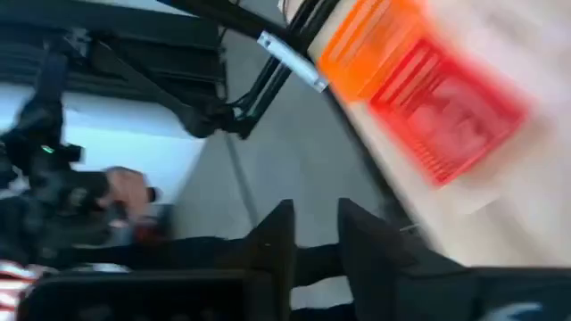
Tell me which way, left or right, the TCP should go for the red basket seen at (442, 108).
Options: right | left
right
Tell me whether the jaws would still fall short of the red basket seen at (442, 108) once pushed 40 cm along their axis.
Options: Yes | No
No
